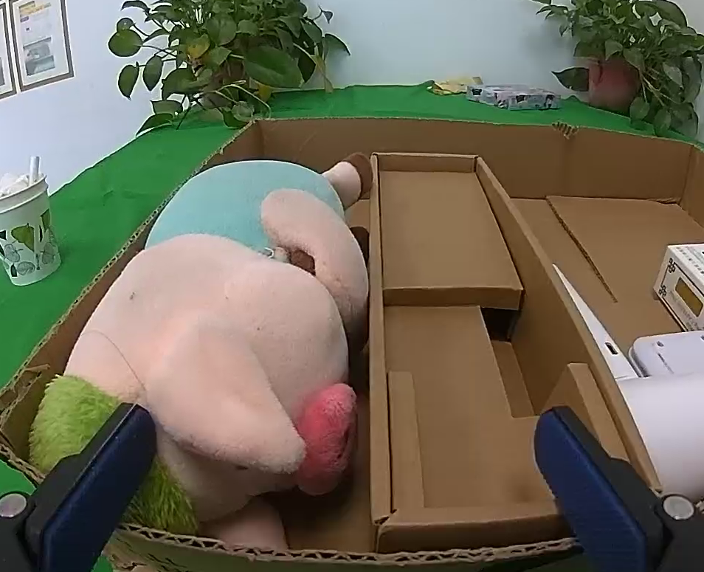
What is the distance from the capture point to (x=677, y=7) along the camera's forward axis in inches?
25.12

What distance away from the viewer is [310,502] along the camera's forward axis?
6.44 inches

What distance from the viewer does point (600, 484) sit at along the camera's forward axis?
75mm

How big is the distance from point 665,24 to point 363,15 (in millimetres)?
716

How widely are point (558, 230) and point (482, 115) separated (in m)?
0.51

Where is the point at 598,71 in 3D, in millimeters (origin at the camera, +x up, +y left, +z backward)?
(471, -551, -814)

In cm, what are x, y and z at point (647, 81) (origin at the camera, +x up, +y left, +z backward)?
(40.9, -60.6, -70.6)

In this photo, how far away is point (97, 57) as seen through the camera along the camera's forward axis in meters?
1.04

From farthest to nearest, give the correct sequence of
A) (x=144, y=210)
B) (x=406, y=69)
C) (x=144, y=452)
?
(x=406, y=69) → (x=144, y=210) → (x=144, y=452)

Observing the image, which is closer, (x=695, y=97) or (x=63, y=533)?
(x=63, y=533)

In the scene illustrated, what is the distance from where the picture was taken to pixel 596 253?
12.51 inches

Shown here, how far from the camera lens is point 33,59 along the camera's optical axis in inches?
40.80

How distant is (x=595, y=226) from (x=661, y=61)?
2.170ft

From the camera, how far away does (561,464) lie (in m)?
0.09

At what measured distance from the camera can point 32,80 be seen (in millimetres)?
1075

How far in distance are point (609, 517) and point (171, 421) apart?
105 millimetres

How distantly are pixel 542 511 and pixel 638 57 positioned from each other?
94.4cm

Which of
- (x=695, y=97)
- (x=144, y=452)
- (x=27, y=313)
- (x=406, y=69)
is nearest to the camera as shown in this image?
(x=144, y=452)

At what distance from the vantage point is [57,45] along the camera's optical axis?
1.02 meters

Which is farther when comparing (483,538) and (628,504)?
(483,538)

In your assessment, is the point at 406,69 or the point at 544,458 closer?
the point at 544,458

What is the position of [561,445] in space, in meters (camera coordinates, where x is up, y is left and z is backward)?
(-0.038, -0.049, -0.094)

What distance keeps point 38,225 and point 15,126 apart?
1314 mm
